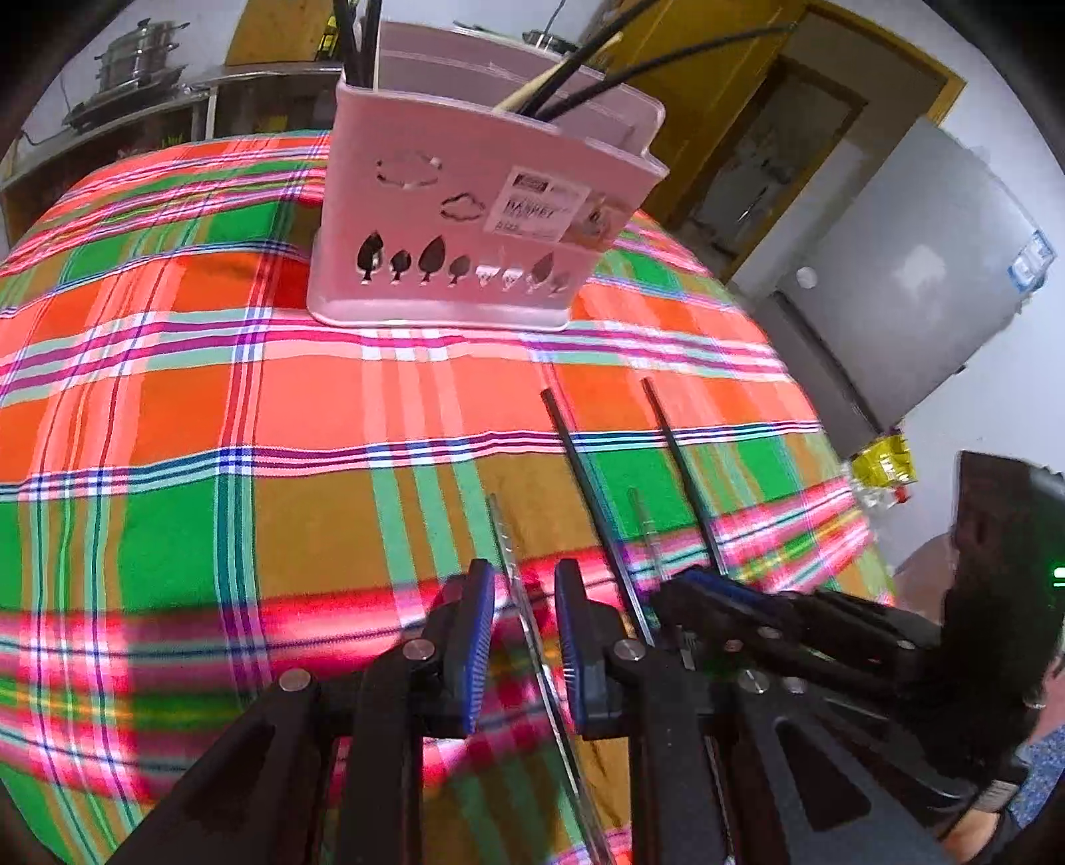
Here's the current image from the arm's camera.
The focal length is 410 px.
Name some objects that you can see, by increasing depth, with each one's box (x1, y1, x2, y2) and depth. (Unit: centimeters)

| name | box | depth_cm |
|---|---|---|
| pink plastic basket | [308, 78, 667, 329] | 13.8 |
| black chopstick | [541, 389, 654, 645] | 15.9 |
| black chopstick | [641, 378, 728, 576] | 19.6 |

